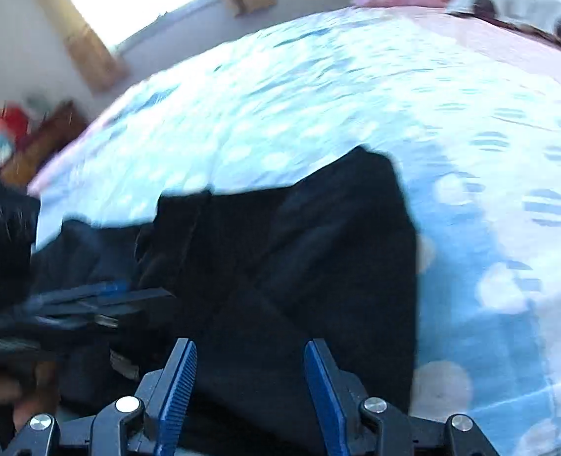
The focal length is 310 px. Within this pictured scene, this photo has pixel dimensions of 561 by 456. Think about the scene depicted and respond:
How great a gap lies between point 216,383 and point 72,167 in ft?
2.54

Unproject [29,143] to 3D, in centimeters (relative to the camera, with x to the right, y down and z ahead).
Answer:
(-182.5, -71.6, 163.4)

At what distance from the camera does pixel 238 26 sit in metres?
1.91

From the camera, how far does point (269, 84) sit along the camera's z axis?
18.92 inches

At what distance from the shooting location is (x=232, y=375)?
0.13 m

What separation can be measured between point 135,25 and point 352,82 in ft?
8.03

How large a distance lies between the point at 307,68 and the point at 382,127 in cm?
30.8

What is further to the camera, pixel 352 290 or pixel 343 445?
pixel 352 290

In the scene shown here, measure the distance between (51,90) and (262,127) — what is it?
9.455 ft

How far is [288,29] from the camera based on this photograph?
975 mm

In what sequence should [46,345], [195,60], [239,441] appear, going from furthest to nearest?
[195,60]
[239,441]
[46,345]

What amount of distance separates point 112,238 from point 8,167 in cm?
202.1

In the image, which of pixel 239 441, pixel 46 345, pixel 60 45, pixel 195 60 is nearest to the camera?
pixel 46 345

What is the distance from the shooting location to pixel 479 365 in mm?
95

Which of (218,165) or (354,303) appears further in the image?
(218,165)

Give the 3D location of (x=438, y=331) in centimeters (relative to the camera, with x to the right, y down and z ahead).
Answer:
(7.1, 4.3, 11.5)

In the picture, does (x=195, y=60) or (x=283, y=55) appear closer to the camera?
(x=283, y=55)

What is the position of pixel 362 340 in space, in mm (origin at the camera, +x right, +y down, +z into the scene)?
(36, 47, 120)

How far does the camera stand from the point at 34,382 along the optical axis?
0.13 metres

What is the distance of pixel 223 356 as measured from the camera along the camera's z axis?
0.456 ft

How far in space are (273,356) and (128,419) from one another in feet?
0.26

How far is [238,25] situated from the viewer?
1904 mm

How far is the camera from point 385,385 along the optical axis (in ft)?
0.35
